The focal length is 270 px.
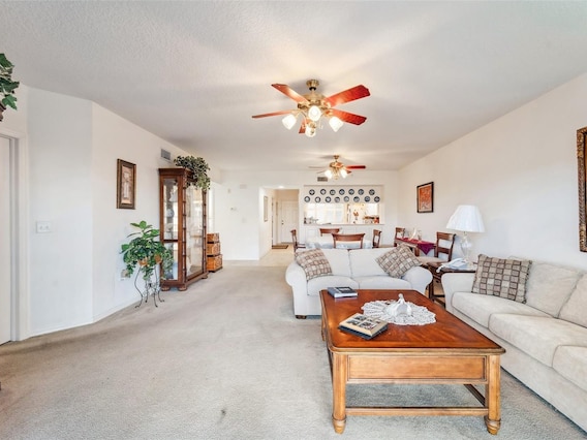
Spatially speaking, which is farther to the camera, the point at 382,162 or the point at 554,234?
the point at 382,162

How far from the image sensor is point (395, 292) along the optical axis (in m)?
2.62

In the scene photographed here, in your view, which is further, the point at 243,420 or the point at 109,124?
the point at 109,124

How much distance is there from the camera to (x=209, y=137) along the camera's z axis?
443cm

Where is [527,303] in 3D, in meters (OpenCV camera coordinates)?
(2.10, 0.74, 2.34)

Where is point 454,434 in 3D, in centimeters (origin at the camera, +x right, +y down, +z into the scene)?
(91, 121, 149)

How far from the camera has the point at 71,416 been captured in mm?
1721

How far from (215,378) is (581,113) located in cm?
382

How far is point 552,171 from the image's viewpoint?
2.58 meters

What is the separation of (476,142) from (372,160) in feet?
7.70

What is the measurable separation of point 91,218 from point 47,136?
0.94 m

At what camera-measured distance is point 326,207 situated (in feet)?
28.8

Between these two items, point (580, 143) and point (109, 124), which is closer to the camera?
point (580, 143)

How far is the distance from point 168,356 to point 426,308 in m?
2.21

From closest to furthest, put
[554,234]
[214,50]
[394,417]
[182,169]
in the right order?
[394,417] → [214,50] → [554,234] → [182,169]

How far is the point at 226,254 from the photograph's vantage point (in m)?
7.46

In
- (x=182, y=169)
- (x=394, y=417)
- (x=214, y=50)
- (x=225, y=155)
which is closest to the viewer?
(x=394, y=417)

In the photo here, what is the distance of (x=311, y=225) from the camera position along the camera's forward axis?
7.39 metres

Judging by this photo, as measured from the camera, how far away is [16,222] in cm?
282

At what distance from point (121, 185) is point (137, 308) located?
162cm

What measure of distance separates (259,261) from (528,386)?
5916 millimetres

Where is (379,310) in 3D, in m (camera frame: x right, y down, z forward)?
(0.68, 0.70, 2.09)

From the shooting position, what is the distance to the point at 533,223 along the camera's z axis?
109 inches
